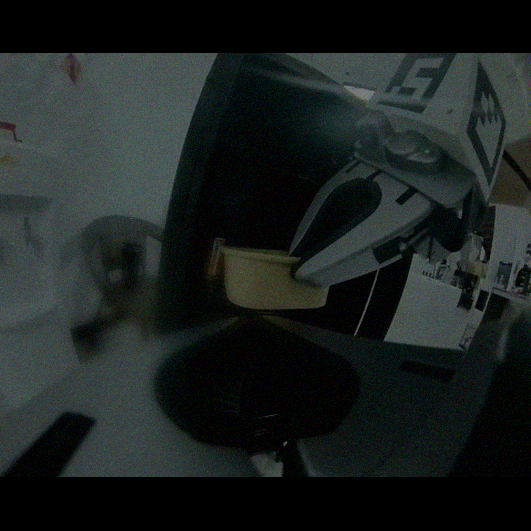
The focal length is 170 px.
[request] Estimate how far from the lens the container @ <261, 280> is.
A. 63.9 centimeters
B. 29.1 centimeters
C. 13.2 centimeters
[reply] C
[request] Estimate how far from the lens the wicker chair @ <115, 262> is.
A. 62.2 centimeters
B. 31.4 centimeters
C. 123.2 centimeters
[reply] A
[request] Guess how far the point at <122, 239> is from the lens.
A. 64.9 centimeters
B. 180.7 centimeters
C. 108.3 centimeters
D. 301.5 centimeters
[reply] A
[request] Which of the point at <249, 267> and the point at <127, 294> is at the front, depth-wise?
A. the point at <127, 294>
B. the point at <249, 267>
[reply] B
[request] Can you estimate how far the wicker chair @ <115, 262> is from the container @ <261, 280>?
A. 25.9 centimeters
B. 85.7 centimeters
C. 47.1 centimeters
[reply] B
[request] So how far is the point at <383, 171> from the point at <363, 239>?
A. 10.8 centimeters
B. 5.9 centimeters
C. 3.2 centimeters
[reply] B
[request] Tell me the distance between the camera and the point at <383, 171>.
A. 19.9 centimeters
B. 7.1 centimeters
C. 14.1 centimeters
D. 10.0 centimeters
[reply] D
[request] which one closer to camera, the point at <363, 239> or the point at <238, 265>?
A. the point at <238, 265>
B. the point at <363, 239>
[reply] B
